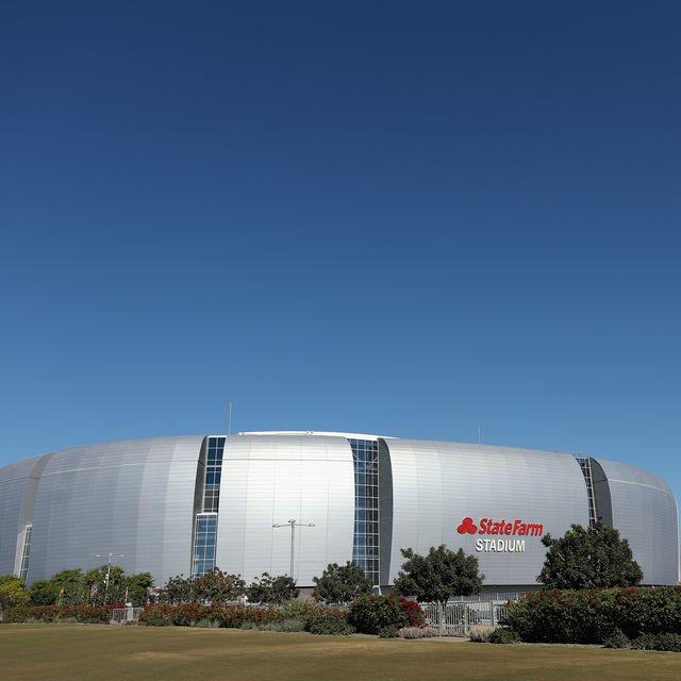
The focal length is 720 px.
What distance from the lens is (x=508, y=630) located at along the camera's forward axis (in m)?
30.2

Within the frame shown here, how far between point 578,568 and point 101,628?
3546 cm

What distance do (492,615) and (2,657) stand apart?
21.8 metres

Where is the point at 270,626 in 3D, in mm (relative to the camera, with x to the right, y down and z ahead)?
(-4191, 17181, 43062)

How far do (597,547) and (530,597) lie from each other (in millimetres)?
29333

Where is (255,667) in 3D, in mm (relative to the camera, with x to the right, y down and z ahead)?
(-2532, 9795, 21438)

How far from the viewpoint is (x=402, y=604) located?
115ft

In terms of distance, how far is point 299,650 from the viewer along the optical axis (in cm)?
2700

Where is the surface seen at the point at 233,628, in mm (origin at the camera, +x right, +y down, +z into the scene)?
(-6841, 18414, 45812)

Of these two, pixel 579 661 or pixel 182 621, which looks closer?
pixel 579 661

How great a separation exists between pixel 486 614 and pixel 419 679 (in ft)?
64.7

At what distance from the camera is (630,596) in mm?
26266

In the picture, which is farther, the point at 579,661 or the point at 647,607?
the point at 647,607

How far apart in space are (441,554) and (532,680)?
4994cm

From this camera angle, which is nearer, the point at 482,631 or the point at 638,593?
the point at 638,593

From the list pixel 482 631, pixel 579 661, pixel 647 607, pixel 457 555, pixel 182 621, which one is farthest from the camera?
pixel 457 555

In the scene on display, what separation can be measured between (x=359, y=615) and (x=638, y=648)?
611 inches

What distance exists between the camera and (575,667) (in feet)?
64.1

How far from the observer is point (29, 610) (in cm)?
6962

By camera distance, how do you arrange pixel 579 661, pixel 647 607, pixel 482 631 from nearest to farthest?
1. pixel 579 661
2. pixel 647 607
3. pixel 482 631

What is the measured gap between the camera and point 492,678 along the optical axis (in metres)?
17.7

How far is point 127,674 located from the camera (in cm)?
2050

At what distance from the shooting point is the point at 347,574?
74188 millimetres
